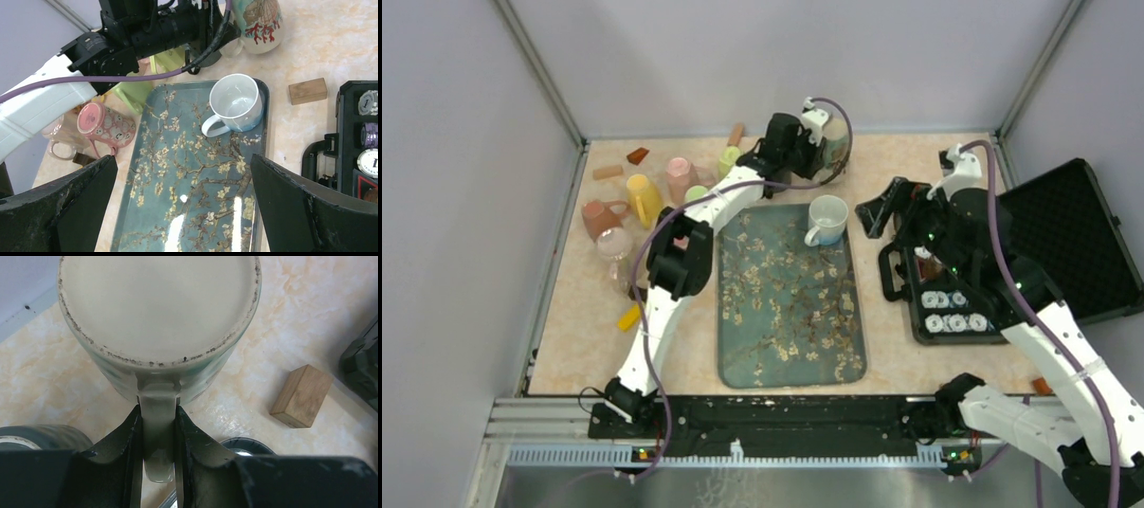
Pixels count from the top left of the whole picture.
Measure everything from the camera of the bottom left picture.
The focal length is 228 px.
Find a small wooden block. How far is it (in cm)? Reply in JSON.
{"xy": [301, 395], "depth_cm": 22.6}
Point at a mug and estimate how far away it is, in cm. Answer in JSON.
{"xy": [158, 308], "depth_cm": 7.7}
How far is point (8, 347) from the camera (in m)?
0.26
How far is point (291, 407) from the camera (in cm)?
22.3
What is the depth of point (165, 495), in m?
0.23
